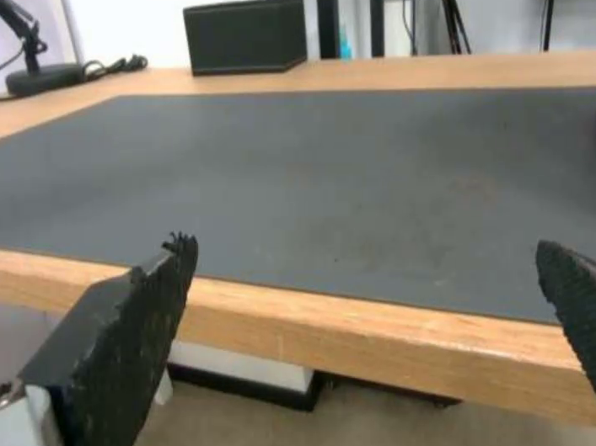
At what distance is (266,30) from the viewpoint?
756 millimetres

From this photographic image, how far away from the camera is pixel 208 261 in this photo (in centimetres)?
27.6

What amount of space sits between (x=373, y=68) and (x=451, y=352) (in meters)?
0.579

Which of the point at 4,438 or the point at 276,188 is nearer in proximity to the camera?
the point at 4,438

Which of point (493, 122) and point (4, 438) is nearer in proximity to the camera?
point (4, 438)

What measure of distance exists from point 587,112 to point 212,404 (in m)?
1.180

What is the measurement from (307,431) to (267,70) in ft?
2.502

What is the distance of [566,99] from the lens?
0.439 m

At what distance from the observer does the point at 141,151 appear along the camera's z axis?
1.564ft

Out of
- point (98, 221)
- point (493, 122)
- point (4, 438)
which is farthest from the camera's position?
point (493, 122)

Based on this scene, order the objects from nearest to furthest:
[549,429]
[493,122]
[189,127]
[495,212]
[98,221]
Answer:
[495,212], [98,221], [493,122], [189,127], [549,429]

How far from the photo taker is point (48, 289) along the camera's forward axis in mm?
294

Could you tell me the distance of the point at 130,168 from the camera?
43.4cm

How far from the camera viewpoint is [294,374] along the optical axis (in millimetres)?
1209

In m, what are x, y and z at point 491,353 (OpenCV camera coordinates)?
(0.088, 0.045, 0.179)

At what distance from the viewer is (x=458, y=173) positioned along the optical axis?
1.081 feet

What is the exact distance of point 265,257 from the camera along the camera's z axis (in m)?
0.270

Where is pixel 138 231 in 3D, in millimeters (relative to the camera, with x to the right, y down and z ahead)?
(-117, 5, 318)

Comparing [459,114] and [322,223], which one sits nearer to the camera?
[322,223]

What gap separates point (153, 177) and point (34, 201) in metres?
0.105

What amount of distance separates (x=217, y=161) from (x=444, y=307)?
27.4 centimetres

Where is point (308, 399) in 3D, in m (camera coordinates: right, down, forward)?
(0.034, 0.393, 1.208)

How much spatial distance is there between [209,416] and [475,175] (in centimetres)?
112.8
